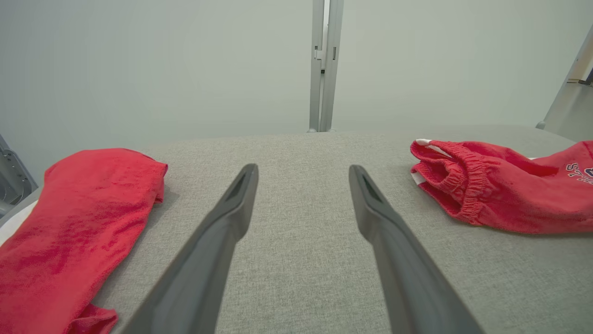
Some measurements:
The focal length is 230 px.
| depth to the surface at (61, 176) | 0.216 metres. |
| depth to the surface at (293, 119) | 0.761 metres. |
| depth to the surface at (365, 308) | 0.178 metres. |
